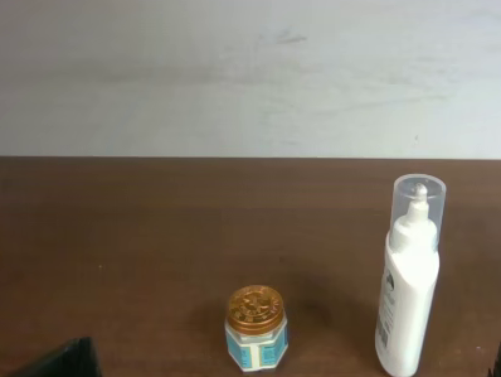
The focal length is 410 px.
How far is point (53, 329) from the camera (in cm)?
33.0
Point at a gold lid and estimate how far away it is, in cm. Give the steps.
Location: (256, 313)
Edge pixels: (228, 310), (282, 310)
Apparent size = 282 - 228 = 54 px
Actual size ≈ 3.7 cm
Depth = focal length * actual size / apparent size = 410 * 3.7 / 54 = 28.1 cm
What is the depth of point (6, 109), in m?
0.617
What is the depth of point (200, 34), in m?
0.552
